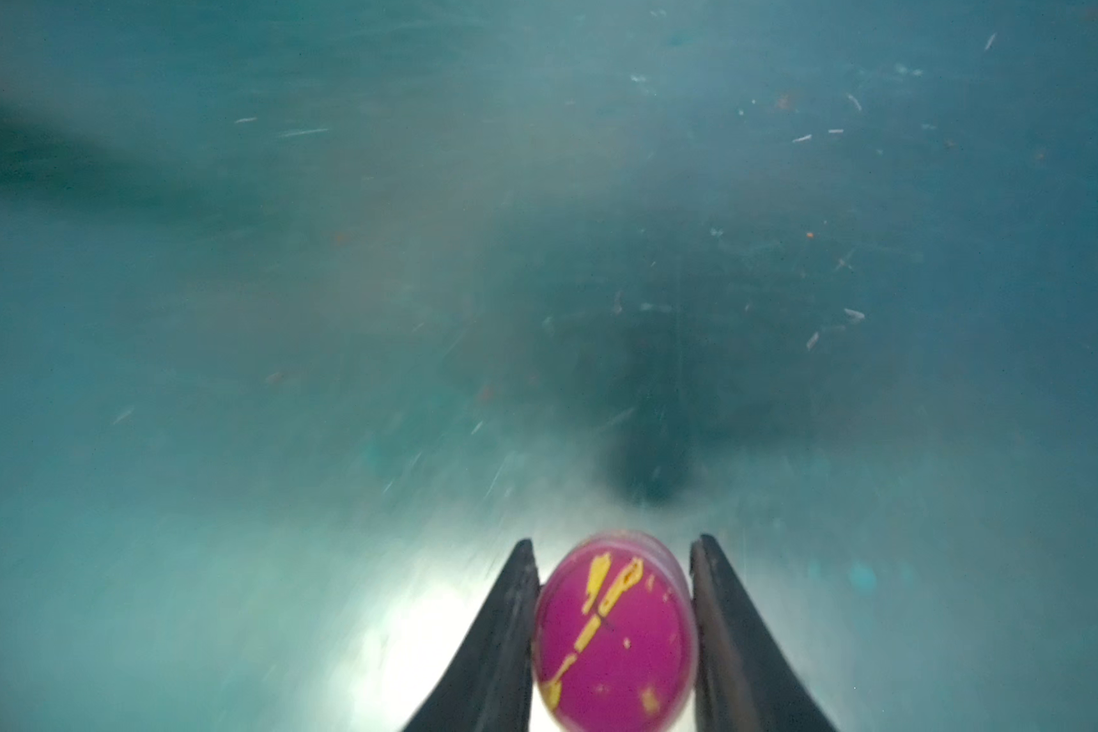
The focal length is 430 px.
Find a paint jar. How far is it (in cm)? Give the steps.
Position in the image: (616, 640)
Edge pixels: (535, 631), (696, 631)
Apparent span = 696 − 535 = 161 px
Physical span ≈ 2.9 cm
Distance from the camera = focal length × physical span / apparent span = 430 × 2.9 / 161 = 7.7 cm
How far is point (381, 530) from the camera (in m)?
0.152
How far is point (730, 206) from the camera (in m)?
0.147
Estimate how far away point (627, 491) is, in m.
0.145
